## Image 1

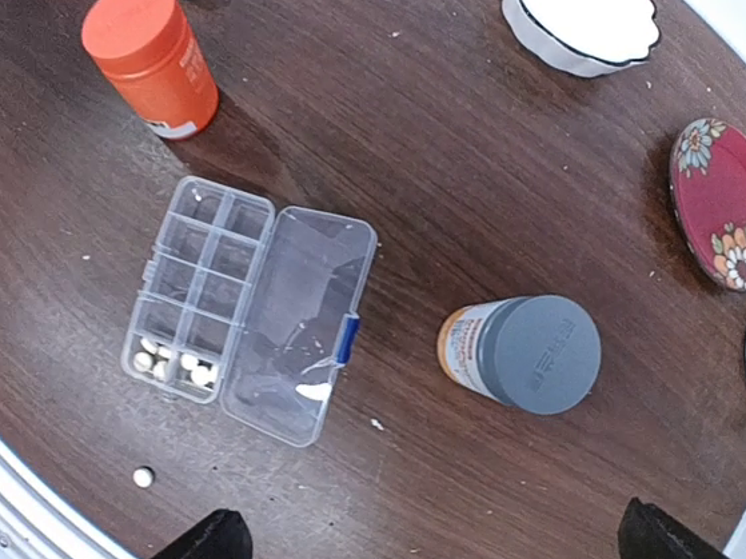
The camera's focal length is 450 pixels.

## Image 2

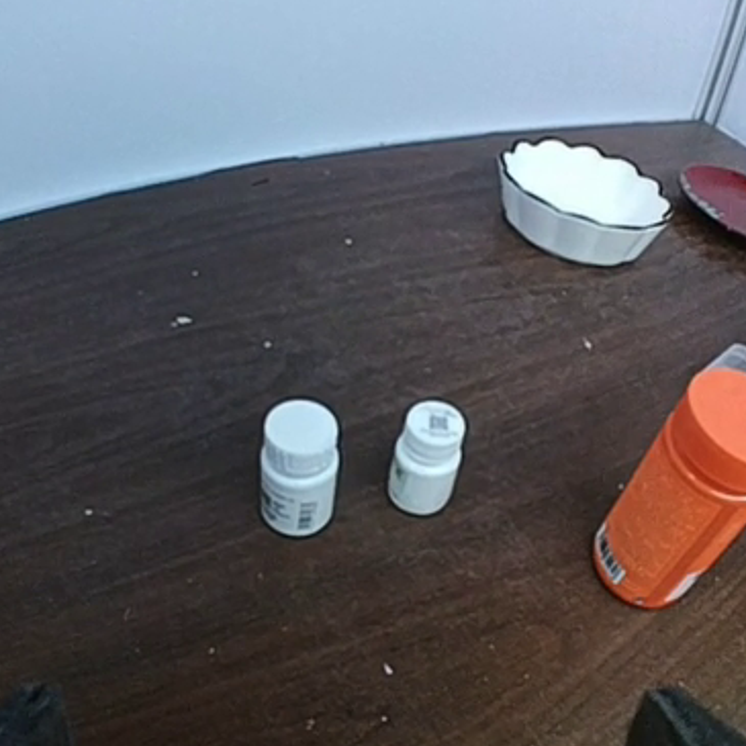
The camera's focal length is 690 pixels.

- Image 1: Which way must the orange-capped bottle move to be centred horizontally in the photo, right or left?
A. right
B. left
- A
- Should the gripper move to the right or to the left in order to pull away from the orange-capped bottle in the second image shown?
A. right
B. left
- B
